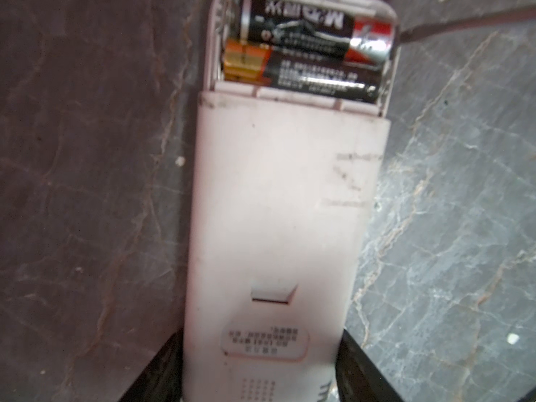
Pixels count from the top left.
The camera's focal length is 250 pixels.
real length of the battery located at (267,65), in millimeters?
43 mm.
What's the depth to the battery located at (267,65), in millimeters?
66 mm.
